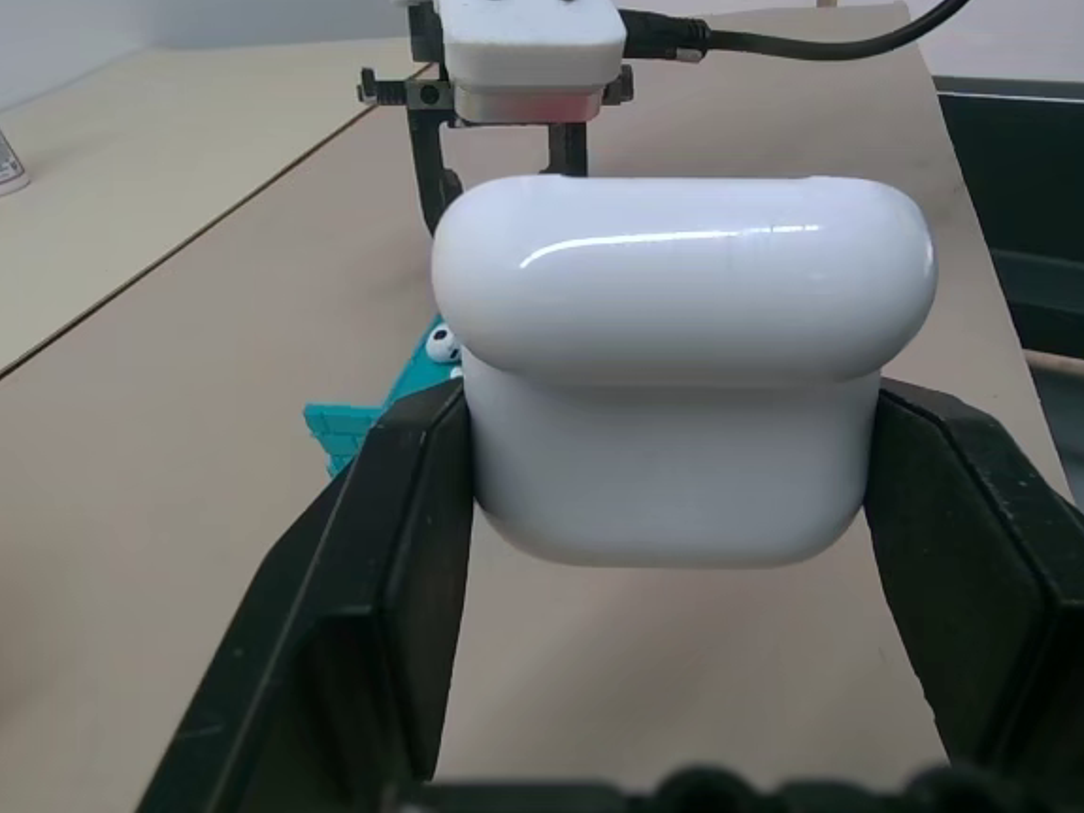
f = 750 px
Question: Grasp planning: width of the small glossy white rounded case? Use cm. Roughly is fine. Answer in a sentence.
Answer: The physical width of the small glossy white rounded case comes out to 5 cm.

